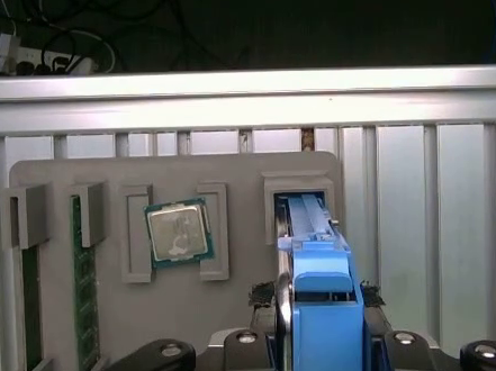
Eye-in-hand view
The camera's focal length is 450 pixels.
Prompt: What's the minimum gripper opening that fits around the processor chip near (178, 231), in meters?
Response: 0.04 meters

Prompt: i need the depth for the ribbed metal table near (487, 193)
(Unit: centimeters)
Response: 29 centimeters

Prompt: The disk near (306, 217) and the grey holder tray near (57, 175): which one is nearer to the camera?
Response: The disk

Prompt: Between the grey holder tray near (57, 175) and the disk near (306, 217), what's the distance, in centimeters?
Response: 17 centimeters

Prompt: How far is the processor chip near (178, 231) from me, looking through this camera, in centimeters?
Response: 26 centimeters

